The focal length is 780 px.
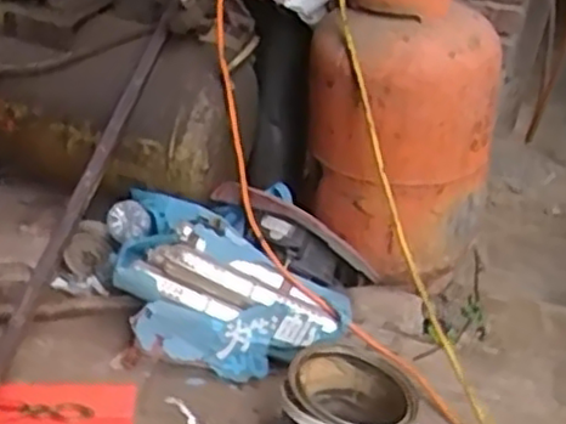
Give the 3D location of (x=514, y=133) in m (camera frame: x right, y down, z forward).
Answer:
(0.549, -0.187, 1.807)

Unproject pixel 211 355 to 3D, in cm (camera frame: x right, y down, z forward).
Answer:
(-9.9, 20.2, 110.4)

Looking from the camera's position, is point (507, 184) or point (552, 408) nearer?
point (552, 408)

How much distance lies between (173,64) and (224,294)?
381 millimetres

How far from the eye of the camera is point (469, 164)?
1.200 meters

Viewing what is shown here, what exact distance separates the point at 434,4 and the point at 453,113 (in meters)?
0.167

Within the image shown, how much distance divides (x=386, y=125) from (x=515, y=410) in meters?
0.457

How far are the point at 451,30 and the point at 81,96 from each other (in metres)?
0.582

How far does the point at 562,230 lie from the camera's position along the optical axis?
1.544 m

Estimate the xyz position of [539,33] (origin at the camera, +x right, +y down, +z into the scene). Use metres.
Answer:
(0.521, -0.363, 1.539)

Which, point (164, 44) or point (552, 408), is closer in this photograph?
point (552, 408)

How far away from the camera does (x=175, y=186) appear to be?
124.7cm

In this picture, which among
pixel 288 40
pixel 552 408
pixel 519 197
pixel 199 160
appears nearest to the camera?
pixel 552 408

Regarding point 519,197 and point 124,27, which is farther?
point 519,197

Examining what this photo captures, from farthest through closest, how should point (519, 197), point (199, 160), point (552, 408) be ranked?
1. point (519, 197)
2. point (199, 160)
3. point (552, 408)

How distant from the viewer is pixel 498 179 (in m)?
1.643

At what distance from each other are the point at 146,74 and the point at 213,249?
0.971ft

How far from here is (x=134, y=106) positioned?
120.2cm

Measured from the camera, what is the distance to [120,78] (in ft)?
4.039

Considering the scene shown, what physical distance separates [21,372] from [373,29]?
2.339 feet

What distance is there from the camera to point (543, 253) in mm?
1463

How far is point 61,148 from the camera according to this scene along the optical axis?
1302mm

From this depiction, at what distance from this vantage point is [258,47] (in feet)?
4.762
